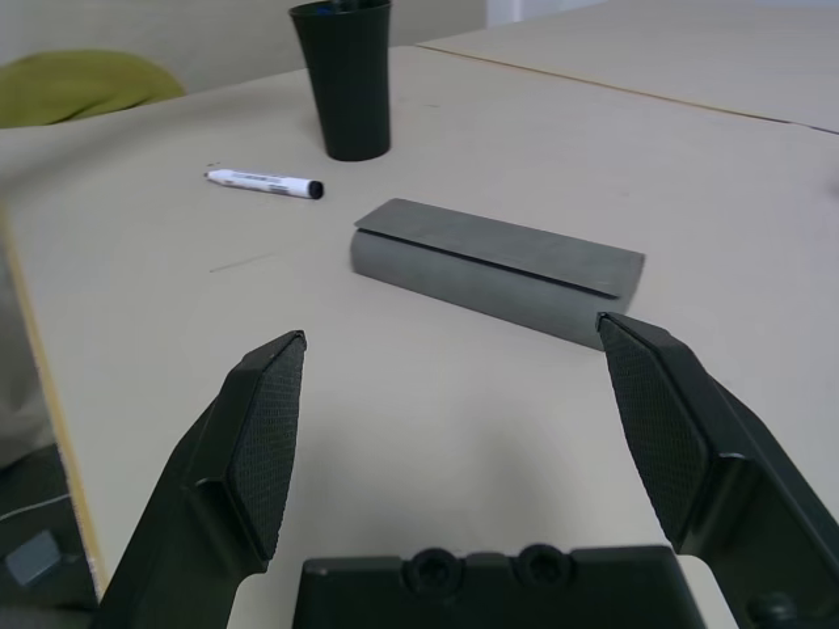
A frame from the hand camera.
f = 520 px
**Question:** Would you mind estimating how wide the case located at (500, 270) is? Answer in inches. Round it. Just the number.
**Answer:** 2

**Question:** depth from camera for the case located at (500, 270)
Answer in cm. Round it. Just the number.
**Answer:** 25

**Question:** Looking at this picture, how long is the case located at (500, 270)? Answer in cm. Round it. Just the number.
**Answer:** 14

